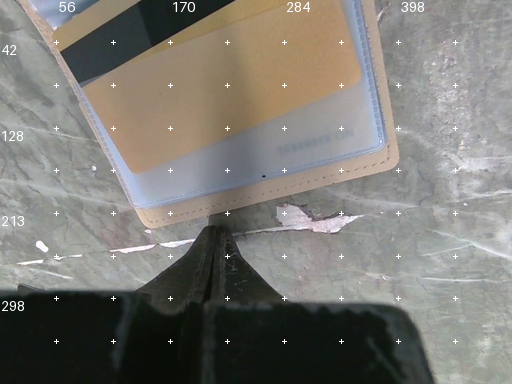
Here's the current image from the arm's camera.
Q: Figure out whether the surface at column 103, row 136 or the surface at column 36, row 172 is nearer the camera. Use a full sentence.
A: For the surface at column 36, row 172 versus the surface at column 103, row 136, closer to the camera is the surface at column 103, row 136.
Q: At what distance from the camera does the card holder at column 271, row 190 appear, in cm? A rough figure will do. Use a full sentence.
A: Judging by eye, the card holder at column 271, row 190 is 13cm from the camera.
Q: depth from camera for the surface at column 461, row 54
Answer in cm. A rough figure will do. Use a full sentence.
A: The surface at column 461, row 54 appears at a camera distance of 11cm.
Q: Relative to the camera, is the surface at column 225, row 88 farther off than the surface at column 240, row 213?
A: No.
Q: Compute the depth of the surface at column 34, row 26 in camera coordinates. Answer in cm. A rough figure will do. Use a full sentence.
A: The surface at column 34, row 26 lies at roughly 12cm from the camera.
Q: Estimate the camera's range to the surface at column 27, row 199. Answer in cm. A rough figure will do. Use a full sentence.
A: The distance between the camera and the surface at column 27, row 199 comes out to 15cm.
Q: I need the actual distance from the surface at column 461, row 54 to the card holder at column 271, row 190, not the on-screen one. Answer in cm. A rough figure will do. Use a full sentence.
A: Going straight from the surface at column 461, row 54 to the card holder at column 271, row 190 covers 7cm.
